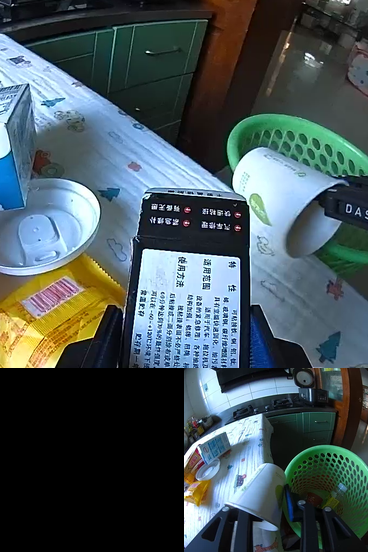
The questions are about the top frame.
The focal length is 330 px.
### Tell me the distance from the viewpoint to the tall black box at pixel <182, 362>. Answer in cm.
9.4 centimetres.

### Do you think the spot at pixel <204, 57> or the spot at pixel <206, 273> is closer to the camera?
The spot at pixel <206, 273>.

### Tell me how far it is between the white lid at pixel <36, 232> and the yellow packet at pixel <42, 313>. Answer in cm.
7.7 centimetres.

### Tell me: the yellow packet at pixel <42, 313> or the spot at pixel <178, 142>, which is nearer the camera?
The yellow packet at pixel <42, 313>.

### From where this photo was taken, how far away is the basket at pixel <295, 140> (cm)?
51.1 centimetres.

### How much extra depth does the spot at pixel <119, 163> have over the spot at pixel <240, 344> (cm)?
20.5 centimetres.

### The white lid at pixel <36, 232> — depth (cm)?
21.6 centimetres.

